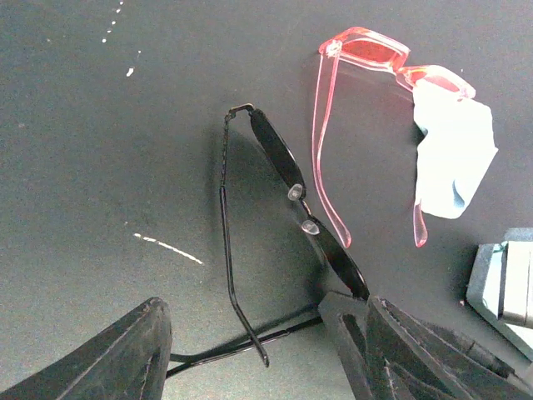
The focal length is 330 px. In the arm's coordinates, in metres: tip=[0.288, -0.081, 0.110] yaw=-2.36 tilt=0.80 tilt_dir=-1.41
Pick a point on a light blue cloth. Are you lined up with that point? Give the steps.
Light blue cloth: pixel (458, 150)
Spot straight below the gripper: (177, 288)
Gap right in the image: about 0.272 m
Gap up in the image: about 0.125 m
Image right, in the arm's axes = (cos(yaw), sin(yaw)) = (cos(-2.36), sin(-2.36)) = (-0.710, -0.704)
Image up, in the arm's axes = (-sin(yaw), cos(yaw)) = (0.704, -0.710)
Move = gap right * image right + gap up * image up = 0.272 * (-0.710, -0.704) + 0.125 * (0.704, -0.710) = (-0.105, -0.280) m
Goal = tip + move = (0.288, -0.081) + (-0.105, -0.280) = (0.183, -0.361) m
Length of the move = sqrt((-0.105)^2 + (-0.280)^2) = 0.299 m
Lined up (within 0.02 m)? 0.299 >= 0.02, so no
